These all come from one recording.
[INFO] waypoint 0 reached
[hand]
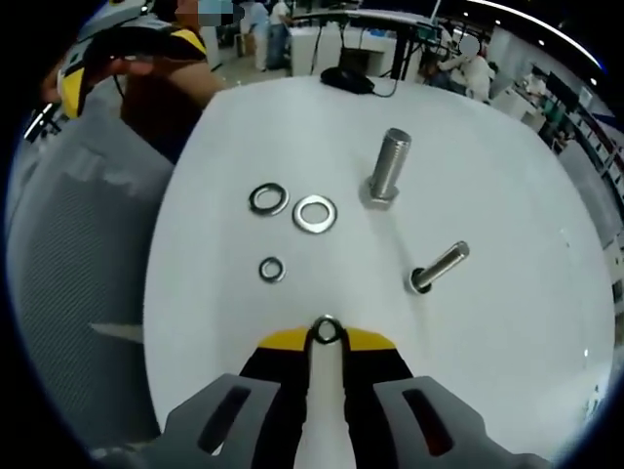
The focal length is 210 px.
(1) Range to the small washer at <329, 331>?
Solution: Roughly 12.5 cm.
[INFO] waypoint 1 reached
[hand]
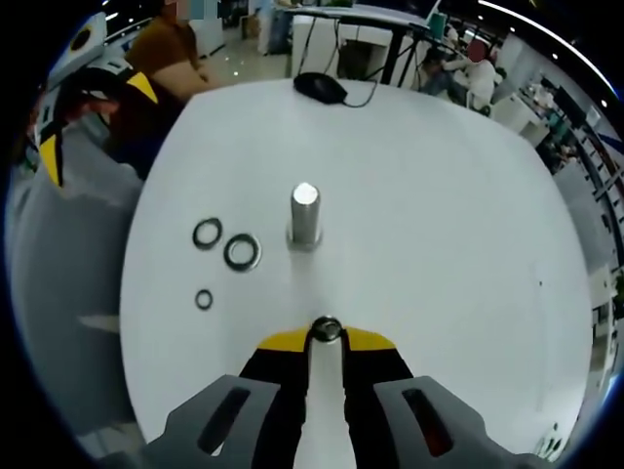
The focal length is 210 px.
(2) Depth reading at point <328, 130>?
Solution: Roughly 26.2 cm.
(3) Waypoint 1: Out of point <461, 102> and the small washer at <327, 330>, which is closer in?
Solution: The small washer at <327, 330>.
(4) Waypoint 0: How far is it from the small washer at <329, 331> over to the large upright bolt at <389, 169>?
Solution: Roughly 11.9 cm.
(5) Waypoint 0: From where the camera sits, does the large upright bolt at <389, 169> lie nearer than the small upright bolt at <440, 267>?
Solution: No.
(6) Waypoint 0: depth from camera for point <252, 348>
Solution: Roughly 11.8 cm.
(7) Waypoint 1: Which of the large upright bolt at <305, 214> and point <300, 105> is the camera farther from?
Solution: Point <300, 105>.
